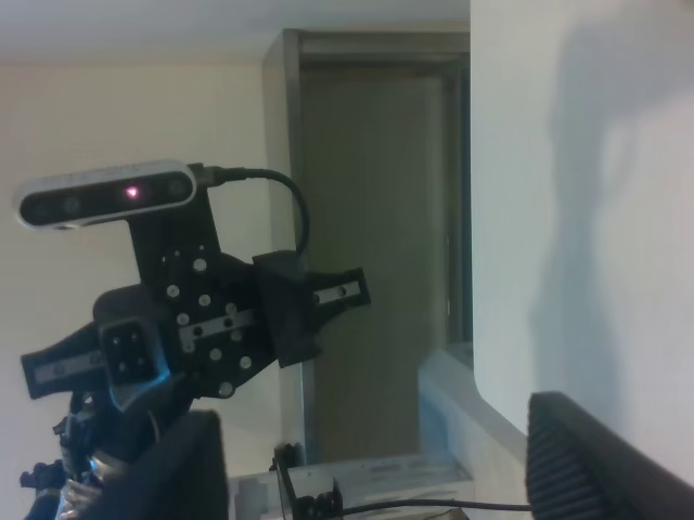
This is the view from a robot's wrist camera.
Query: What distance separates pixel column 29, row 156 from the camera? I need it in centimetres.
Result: That's 132.7 cm.
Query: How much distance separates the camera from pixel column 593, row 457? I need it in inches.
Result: It's 3.6 in away.
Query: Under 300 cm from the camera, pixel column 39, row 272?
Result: yes
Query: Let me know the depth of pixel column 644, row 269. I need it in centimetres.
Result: Roughly 50.1 cm from the viewpoint.
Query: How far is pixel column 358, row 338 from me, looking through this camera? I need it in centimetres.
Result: That's 167.2 cm.
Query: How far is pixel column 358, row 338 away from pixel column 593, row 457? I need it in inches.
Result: About 62.6 in apart.
